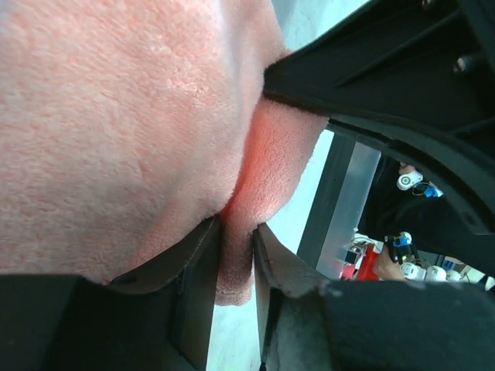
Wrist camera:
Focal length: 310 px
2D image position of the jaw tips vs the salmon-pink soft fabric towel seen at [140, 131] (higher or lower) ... lower
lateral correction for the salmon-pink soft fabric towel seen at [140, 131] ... left
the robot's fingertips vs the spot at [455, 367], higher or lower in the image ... higher
